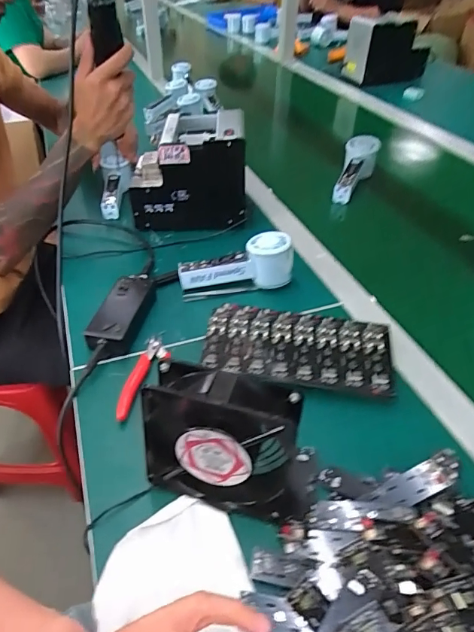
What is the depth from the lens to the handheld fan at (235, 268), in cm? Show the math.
Opposite edges: (178, 279), (293, 255)
Physical span parallel to the image plane ≈ 15.4 cm
Span in pixels = √((293 - 178)² + (279 - 255)²) = 117 px
Focal length ≈ 440 px
Depth = focal length · physical span / span in pixels = 440 · 15.4 / 117 = 57.9 cm
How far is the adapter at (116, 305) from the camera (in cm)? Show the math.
Opposite edges: (141, 274), (105, 341)
Physical span parallel to the image plane ≈ 9.5 cm
Span in pixels = √((141 - 105)² + (341 - 274)²) = 76 px
Depth = focal length · physical span / span in pixels = 440 · 9.5 / 76 = 55.0 cm
